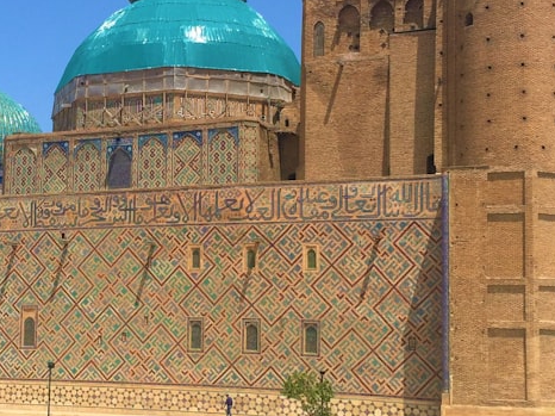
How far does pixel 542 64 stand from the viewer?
26.6 metres

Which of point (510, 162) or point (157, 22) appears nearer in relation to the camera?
point (510, 162)

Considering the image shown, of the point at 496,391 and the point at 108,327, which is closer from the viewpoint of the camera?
the point at 496,391

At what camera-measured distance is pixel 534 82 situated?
86.9 feet

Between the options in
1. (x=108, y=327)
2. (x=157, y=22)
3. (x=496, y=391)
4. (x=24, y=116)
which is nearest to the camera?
(x=496, y=391)

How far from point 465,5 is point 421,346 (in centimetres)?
824

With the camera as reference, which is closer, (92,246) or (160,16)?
(92,246)

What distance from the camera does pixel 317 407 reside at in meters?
20.8

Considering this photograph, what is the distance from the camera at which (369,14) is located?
1273 inches

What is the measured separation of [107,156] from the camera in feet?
112

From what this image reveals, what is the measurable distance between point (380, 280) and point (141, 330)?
6.74 meters

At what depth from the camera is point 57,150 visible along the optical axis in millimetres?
34981

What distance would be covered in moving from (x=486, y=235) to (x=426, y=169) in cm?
342

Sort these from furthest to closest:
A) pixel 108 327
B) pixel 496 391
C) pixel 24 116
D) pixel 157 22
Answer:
pixel 24 116, pixel 157 22, pixel 108 327, pixel 496 391

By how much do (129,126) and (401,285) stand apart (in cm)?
1132

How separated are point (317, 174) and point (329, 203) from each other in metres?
2.93

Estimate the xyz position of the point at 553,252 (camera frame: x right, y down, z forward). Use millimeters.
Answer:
(6191, 985, 26129)

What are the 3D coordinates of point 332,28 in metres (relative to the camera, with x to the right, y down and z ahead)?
(1.59, -5.19, 32.65)

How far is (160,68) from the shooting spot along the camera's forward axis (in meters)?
36.1

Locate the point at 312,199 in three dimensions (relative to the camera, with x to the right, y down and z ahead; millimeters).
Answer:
(848, -207, 27743)

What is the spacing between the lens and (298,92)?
37.2 meters

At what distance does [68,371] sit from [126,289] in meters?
2.88

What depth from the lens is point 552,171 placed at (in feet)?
86.4
